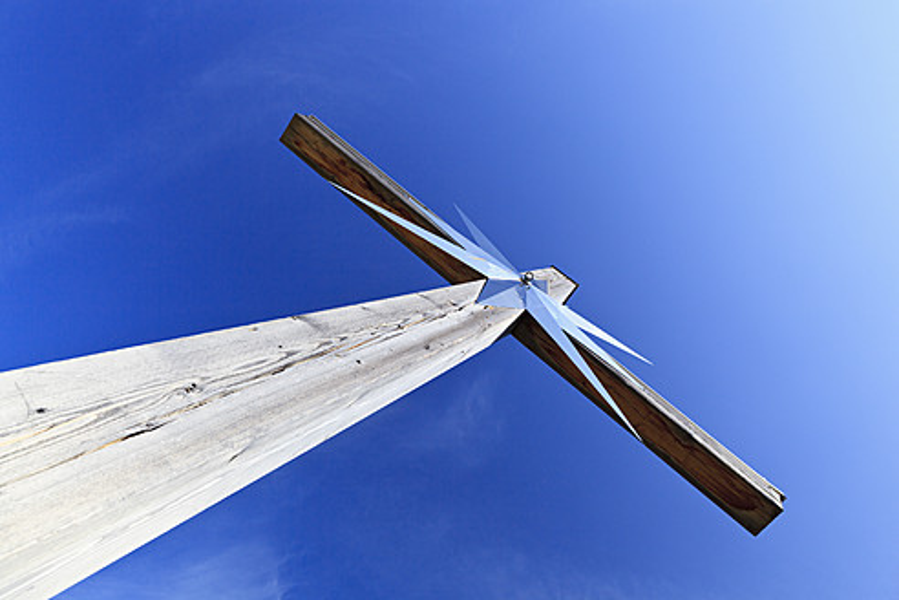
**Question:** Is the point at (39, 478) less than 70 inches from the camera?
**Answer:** yes

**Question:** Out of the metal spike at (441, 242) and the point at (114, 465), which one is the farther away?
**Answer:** metal spike at (441, 242)

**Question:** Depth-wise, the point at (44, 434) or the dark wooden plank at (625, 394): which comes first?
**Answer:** point at (44, 434)

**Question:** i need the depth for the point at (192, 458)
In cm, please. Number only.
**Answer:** 97.5

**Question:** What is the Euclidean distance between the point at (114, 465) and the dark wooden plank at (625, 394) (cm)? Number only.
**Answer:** 194.9

